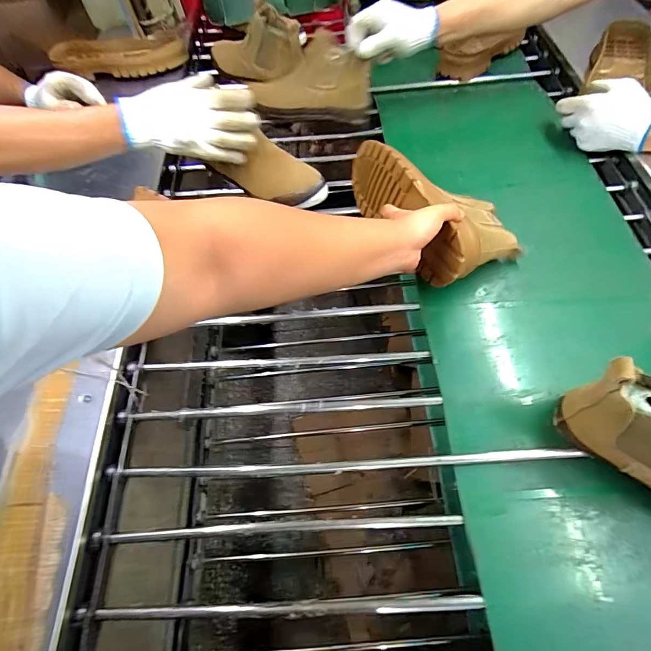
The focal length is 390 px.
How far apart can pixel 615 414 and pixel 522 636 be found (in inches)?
9.09

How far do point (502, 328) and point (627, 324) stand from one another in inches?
6.52

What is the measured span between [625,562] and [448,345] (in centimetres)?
29.2

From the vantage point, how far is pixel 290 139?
789 millimetres

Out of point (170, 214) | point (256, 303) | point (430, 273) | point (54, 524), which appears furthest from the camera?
point (430, 273)

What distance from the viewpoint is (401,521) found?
1.453ft

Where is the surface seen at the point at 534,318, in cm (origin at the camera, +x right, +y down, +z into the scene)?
(29.0, -1.0, 54.3)

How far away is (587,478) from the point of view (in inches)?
17.56

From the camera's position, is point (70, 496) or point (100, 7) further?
point (100, 7)

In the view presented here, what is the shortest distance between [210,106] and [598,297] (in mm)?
619

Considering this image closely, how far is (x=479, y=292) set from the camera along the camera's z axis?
1.877 feet

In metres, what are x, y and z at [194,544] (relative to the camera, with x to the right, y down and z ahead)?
(-0.238, 0.399, 0.709)

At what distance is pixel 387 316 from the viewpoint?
1.938 feet

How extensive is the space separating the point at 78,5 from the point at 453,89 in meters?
1.523

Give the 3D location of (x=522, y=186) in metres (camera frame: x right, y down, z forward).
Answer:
(0.338, -0.239, 0.675)

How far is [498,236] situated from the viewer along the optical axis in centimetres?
55.8

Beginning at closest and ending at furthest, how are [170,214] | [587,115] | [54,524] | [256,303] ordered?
[170,214] → [256,303] → [54,524] → [587,115]

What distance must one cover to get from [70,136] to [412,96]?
65.8 centimetres

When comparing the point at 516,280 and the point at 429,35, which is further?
the point at 429,35

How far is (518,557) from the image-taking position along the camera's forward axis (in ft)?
1.349

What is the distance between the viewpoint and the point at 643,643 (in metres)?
0.367

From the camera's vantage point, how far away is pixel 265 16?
2.483ft

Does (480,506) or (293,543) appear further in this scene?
(293,543)
